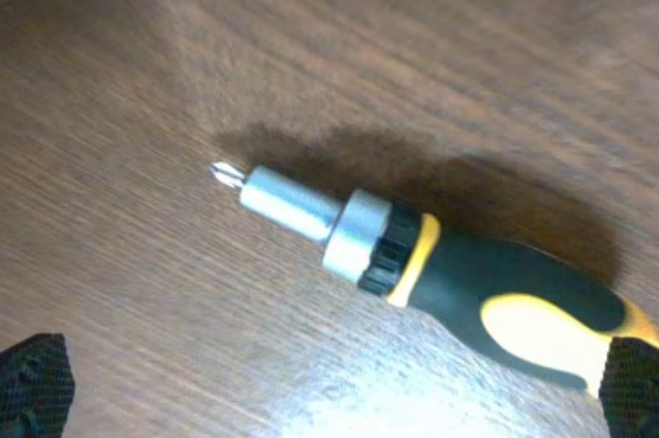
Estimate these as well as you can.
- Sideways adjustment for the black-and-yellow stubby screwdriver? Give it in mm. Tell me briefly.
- Roughly 44 millimeters right.
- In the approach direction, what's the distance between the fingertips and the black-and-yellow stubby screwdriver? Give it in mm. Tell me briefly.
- 29 millimeters from the fingertips.
